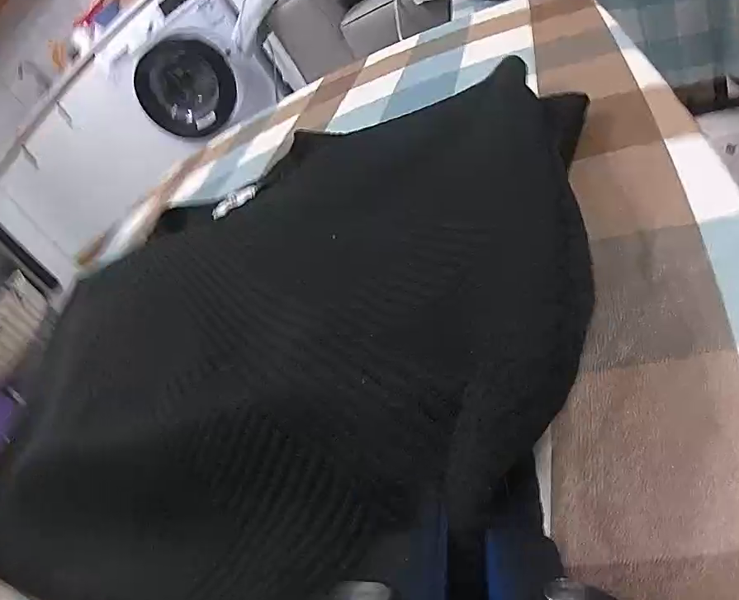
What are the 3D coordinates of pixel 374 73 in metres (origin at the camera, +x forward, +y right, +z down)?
(0.501, -0.003, -0.242)

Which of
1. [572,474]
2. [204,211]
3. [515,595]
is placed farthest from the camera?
[204,211]

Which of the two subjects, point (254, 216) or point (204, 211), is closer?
point (254, 216)

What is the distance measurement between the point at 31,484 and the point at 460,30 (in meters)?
0.546

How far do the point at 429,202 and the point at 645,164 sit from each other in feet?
0.343

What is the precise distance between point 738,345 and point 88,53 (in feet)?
8.211

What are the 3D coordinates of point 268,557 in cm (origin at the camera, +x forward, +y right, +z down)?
(15.0, -3.7, 8.4)

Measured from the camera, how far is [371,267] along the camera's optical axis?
218mm

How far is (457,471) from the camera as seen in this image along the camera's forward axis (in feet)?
0.421

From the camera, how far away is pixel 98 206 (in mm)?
2514

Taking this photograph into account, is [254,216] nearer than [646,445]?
No

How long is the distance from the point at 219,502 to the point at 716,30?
3.533 ft

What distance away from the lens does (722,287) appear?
0.145 meters

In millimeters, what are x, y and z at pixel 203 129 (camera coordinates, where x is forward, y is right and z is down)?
(1999, -725, -736)

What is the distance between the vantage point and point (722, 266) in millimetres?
150

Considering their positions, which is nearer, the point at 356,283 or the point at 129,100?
the point at 356,283

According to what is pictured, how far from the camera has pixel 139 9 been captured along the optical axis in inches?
65.92

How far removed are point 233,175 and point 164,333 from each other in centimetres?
27.0

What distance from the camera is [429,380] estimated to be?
0.530 feet

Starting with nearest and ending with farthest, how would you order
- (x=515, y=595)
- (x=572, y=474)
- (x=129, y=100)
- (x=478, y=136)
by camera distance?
(x=515, y=595), (x=572, y=474), (x=478, y=136), (x=129, y=100)

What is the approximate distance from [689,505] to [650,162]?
0.163 metres

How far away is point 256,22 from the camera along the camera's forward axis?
4.948 ft

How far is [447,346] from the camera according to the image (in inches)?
6.63
